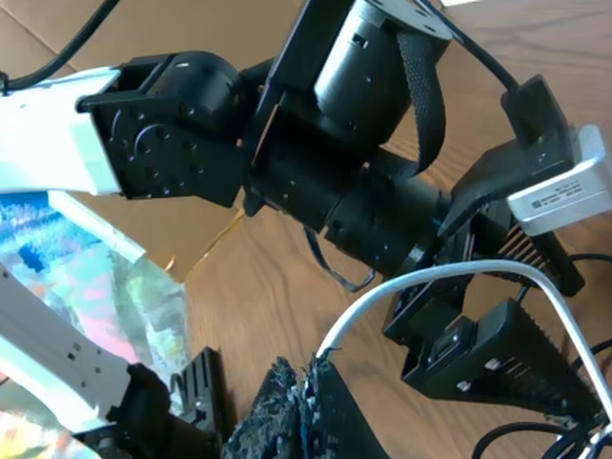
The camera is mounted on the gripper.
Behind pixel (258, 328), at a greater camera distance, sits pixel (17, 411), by 16.0 in.
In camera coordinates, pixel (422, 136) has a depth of 8.8 in.
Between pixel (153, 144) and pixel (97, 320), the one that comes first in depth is pixel (153, 144).
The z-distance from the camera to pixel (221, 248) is 38.0 in.
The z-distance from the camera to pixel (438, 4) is 37.1 in.
